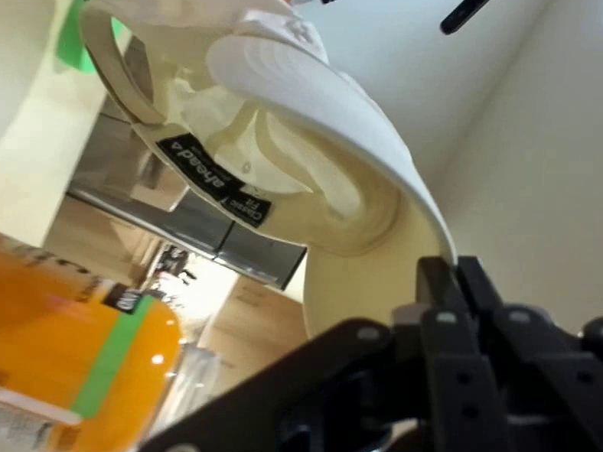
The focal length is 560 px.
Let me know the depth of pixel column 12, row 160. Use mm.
426 mm
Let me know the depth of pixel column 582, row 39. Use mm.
3047 mm
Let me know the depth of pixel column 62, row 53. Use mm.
407 mm
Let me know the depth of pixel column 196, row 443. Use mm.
90 mm
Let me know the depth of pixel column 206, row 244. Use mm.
3693 mm
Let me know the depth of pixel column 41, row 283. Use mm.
283 mm
